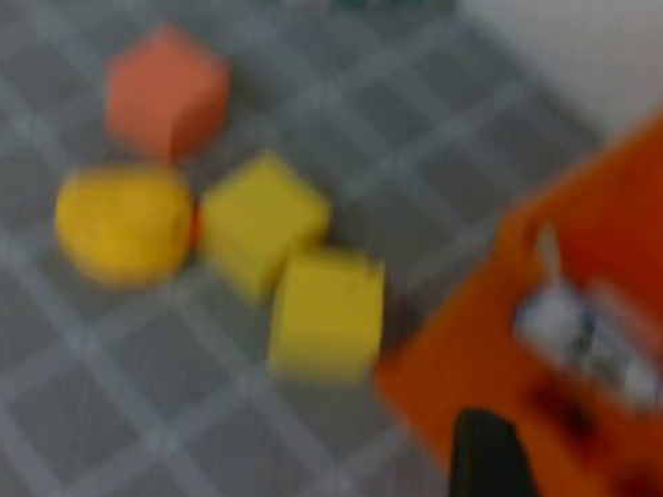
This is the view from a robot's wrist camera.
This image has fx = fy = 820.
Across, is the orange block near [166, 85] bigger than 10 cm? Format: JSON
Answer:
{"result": false}
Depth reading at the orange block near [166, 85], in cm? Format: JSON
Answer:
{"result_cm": 31.9}
